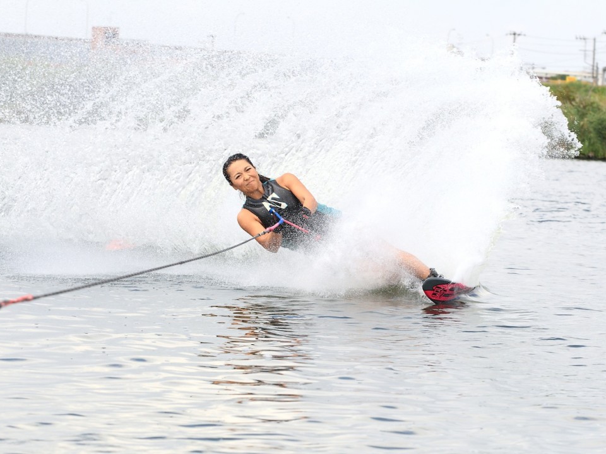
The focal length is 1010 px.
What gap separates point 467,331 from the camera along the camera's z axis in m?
7.49

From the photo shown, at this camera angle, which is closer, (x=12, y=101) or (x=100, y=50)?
(x=100, y=50)

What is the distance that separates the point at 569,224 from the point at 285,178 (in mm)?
10958

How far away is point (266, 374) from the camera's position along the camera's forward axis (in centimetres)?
594

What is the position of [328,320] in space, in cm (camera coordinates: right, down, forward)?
(20, 72, 771)

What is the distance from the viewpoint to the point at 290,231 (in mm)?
8721

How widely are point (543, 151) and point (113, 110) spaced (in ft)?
21.9

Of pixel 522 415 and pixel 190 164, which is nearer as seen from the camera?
pixel 522 415

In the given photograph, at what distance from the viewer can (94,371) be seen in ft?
19.3

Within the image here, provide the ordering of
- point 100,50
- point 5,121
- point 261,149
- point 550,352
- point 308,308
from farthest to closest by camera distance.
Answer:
point 5,121 → point 100,50 → point 261,149 → point 308,308 → point 550,352

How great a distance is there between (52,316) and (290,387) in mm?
2602

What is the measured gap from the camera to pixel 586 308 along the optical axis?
8.90 metres

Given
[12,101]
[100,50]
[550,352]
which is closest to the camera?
[550,352]

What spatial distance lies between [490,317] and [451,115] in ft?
10.5

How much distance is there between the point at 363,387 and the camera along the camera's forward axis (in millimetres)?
5703

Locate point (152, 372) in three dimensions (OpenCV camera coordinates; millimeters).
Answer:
(-884, 855, 5918)

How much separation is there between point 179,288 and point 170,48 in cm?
906

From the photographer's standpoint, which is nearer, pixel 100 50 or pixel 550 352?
pixel 550 352

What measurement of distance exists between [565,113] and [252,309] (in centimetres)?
3911

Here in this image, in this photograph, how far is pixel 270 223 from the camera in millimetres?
8551

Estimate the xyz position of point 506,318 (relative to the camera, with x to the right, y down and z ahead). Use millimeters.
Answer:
(1661, 749, 8183)

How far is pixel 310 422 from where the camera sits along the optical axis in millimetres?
5031

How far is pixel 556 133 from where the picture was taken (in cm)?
1015
